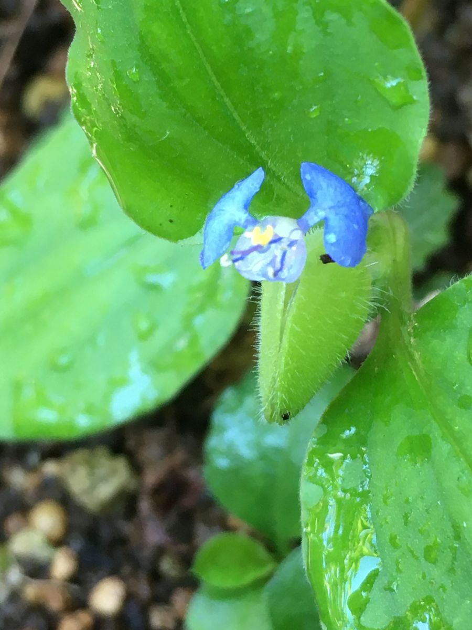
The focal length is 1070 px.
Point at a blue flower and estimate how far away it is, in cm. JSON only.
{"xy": [284, 232], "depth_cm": 8.4}
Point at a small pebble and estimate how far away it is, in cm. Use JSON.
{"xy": [97, 478], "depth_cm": 14.4}
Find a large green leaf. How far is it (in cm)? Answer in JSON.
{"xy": [261, 458], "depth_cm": 12.6}
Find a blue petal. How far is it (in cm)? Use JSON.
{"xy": [336, 213], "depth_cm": 8.3}
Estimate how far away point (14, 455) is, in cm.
15.0
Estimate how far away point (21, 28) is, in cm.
17.1
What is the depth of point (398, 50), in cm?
8.7
